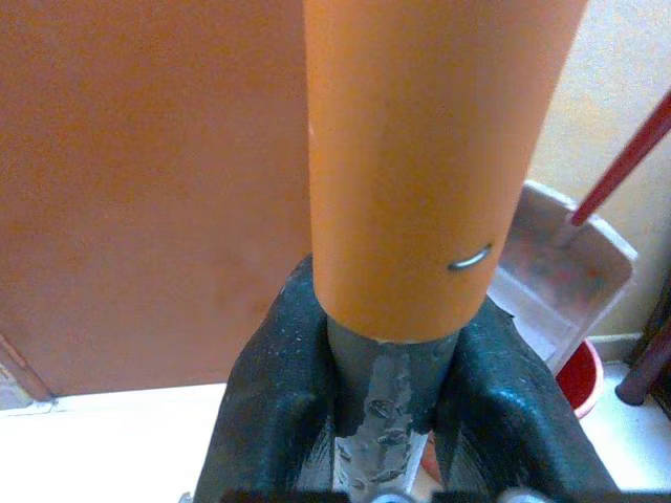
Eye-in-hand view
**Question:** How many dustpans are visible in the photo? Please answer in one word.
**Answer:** One

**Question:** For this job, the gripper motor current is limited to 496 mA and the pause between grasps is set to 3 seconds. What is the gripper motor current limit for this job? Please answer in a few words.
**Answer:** 496 mA

**Question:** Are the camera and the surface at (502,63) less than 7 cm apart?
**Answer:** yes

**Question:** Is the orange grip @ (419,157) at less than 3 cm from the camera?
**Answer:** no

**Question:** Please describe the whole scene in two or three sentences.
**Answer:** An orange cylindrical object with a grey lower section is held upright by dark gripper fingers in the foreground. Behind it, a large brown panel fills the left side, while a dustpan with a red handle and a red container stand near a pale wall on the right. The floor is very bright and appears almost white.

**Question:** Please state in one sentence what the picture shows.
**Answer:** The picture shows a smooth orange cylindrical object held between dark gripper fingers, with a dustpan and a red container behind it.

